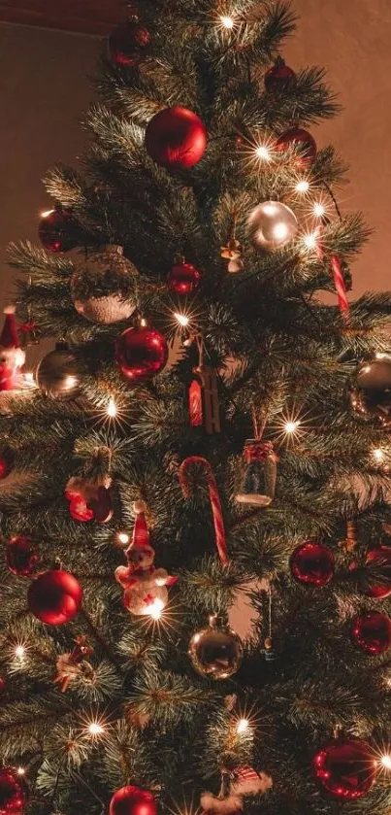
> Next: overall length of the red and white striped candy cane at (212, 500). Report lengths in metres. Just the number.
0.13
> For a two-finger grasp, how wide is the glitter textured ornament at (105, 287) (metres)? Just the number.
0.07
> Work out how long the santa figurine ornament at (143, 572) is. Report lengths in metres. Just the number.
0.13
> What's the minimum gripper opening that fits around the red bauble ornament at (346, 768) (metres)? Just the number.
0.07
> Give the depth of the red bauble ornament at (346, 768) relative to the camera. Report lengths in metres. Just the number.
1.37
> Find the true width of the santa figurine ornament at (143, 572). Report lengths in metres. Just the number.
0.07
> need width of the red and white striped candy cane at (212, 500)
Report lengths in metres. Just the number.
0.04
> depth from camera for the santa figurine ornament at (143, 572)
Report lengths in metres. Just the number.
1.41
